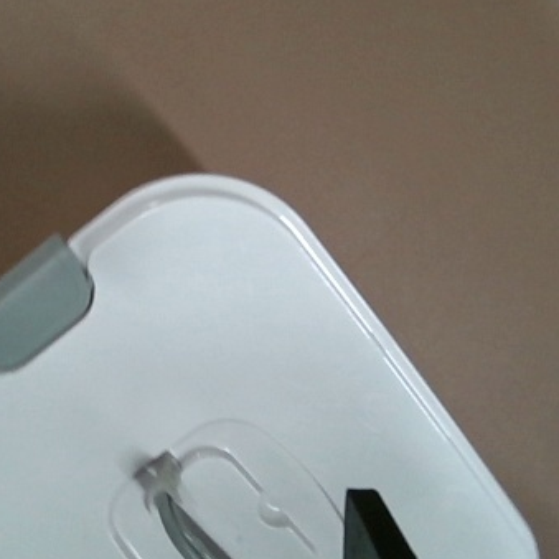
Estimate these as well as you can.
Q: how far do I still have to push forward to be even with the white lid at (x=208, y=375)
(in mm) Number only.
A: 131
Q: How big is the sideways gap from the hand to the white lid at (x=208, y=375), and which way (mm)? Number only. Use signs: + is right.
A: +16
Q: Is the white lid at (x=208, y=375) higher or lower than the gripper's aim point in the wrist camera, and by what distance (mm)? Number only. Count down as positive.
A: -8
